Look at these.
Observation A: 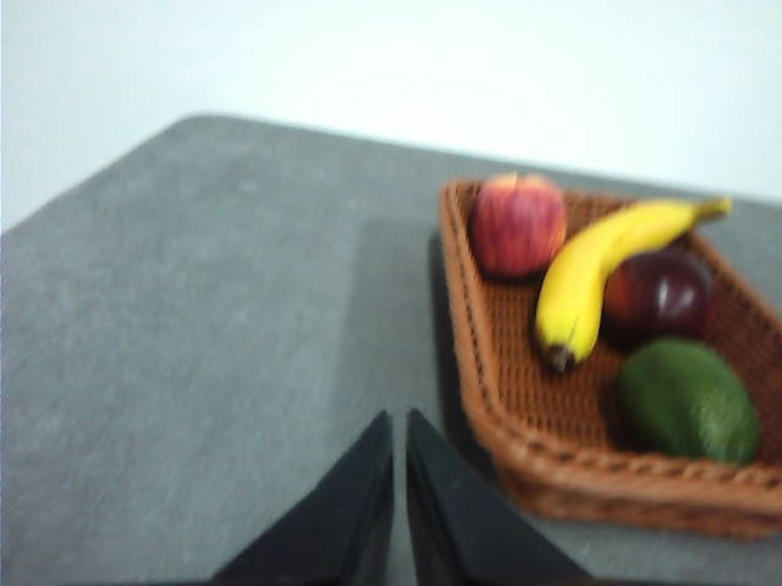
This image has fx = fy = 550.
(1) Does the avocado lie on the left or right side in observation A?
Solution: Right.
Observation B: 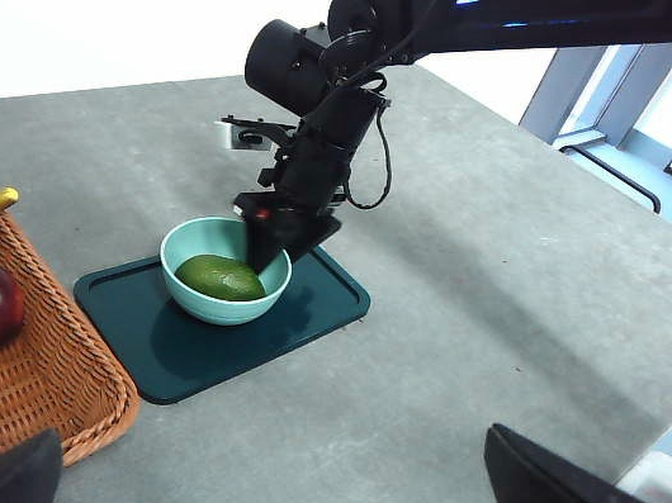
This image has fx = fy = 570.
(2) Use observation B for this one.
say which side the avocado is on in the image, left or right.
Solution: Left.
